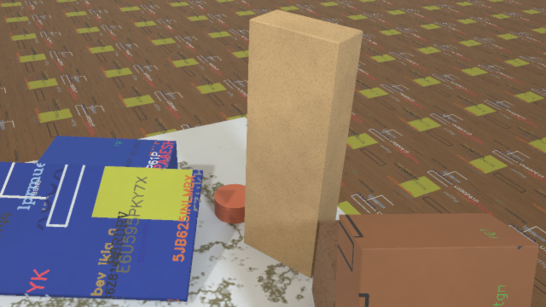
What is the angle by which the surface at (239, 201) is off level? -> roughly 0 degrees
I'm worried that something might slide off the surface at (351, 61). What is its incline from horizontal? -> roughly 90 degrees
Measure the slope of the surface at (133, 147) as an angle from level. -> roughly 0 degrees
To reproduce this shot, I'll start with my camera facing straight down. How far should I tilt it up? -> roughly 58 degrees
